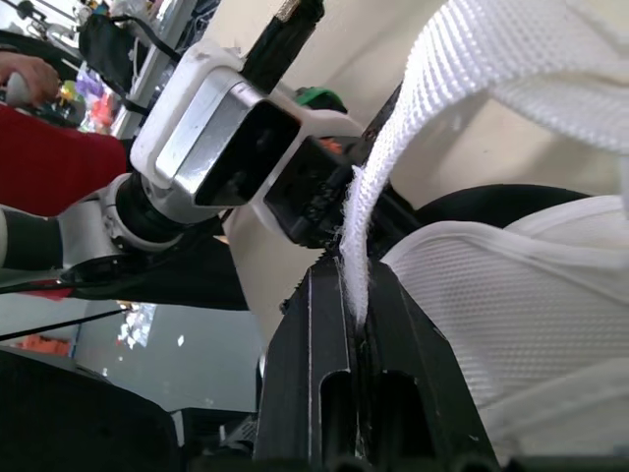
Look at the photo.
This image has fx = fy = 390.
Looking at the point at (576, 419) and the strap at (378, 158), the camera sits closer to the strap at (378, 158).
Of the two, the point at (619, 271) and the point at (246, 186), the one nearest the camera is the point at (619, 271).
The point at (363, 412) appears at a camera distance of 6.3 centimeters.
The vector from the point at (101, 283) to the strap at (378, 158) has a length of 28.9 centimeters.
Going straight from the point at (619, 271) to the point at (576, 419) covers 4.0 centimeters.
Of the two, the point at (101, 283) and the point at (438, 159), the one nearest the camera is the point at (438, 159).
